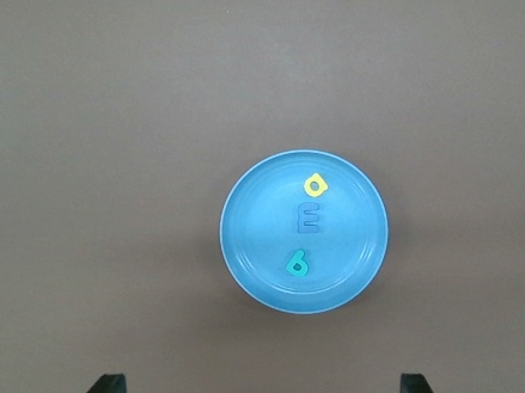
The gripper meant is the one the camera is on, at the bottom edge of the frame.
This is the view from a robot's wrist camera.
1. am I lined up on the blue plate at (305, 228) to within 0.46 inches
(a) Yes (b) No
b
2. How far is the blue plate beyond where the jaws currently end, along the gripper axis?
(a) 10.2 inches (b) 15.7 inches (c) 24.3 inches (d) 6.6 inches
b
